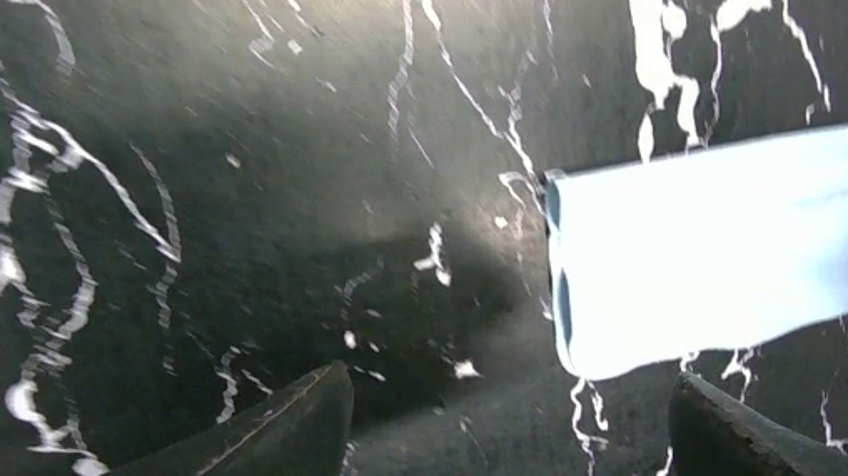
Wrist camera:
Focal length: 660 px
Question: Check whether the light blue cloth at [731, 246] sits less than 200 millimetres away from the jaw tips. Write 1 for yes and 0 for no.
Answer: 1

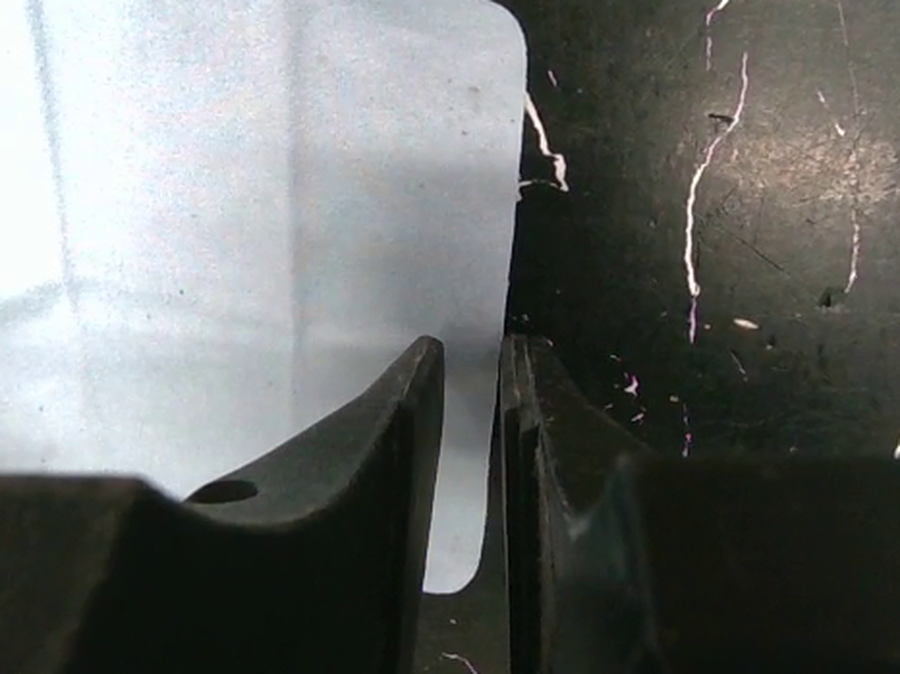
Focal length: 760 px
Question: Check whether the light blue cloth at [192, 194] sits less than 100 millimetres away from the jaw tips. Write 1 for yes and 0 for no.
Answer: 1

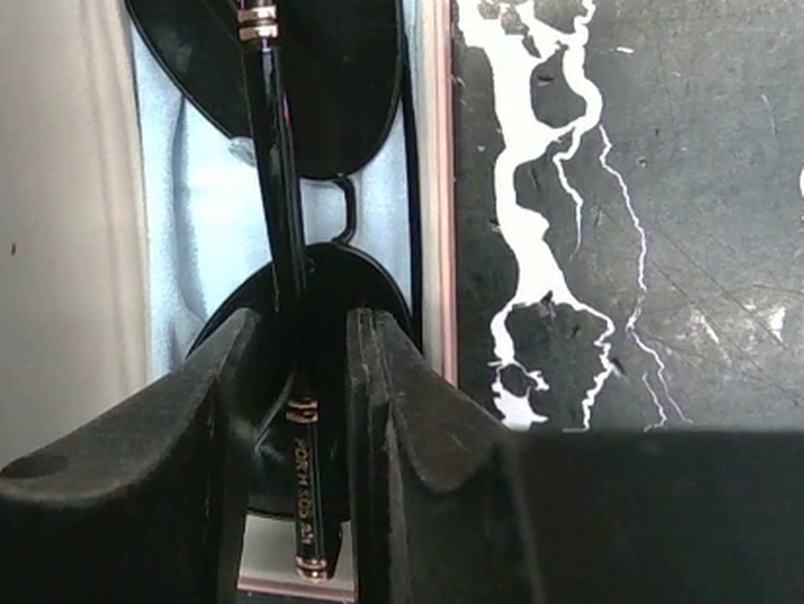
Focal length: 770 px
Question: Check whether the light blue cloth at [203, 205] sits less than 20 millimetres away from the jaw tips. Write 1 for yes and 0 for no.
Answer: 0

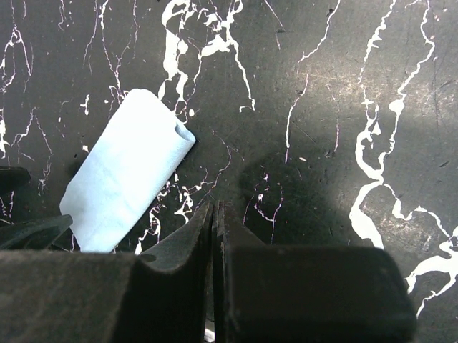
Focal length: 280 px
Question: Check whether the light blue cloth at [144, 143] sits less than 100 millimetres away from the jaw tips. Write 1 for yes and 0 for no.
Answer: 1

